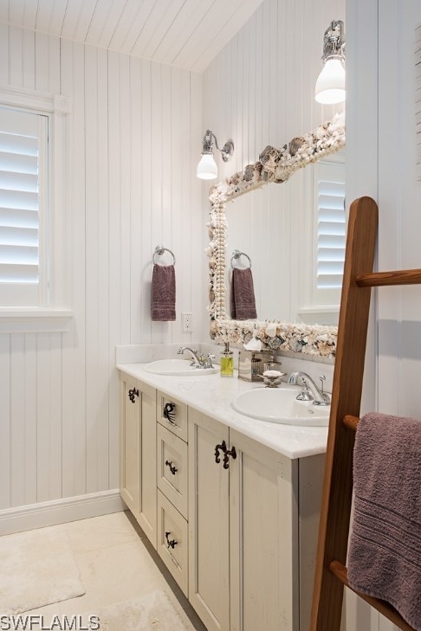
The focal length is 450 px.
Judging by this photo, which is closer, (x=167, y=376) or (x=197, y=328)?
(x=167, y=376)

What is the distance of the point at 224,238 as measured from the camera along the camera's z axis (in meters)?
2.55

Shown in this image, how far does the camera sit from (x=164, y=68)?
2768 mm

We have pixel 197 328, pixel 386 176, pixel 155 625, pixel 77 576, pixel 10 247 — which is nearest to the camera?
pixel 386 176

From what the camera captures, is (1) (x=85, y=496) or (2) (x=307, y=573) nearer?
(2) (x=307, y=573)

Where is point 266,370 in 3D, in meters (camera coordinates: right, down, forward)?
(0.24, 0.24, 1.94)

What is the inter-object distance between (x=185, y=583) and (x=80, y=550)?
0.78 m

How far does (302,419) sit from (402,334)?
42cm

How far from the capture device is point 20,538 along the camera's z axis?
7.76 feet

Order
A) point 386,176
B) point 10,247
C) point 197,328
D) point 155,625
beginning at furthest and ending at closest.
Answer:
point 197,328, point 10,247, point 155,625, point 386,176

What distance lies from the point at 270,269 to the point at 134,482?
52.0 inches

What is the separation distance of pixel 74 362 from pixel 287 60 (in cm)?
190

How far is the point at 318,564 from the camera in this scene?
101 cm

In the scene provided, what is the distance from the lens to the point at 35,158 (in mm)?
2472

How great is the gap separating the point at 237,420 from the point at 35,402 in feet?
5.09

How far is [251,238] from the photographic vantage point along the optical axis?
2.27m

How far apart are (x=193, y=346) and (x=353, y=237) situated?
1.91m

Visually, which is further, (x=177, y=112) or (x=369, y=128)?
(x=177, y=112)

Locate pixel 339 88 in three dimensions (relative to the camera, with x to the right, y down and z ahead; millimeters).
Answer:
(443, -783, 1528)

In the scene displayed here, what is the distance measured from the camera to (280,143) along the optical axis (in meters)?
2.05

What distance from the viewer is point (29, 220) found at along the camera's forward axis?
8.04 ft

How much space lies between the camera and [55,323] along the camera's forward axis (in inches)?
98.6

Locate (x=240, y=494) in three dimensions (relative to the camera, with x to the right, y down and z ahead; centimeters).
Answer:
(9, 53, 134)
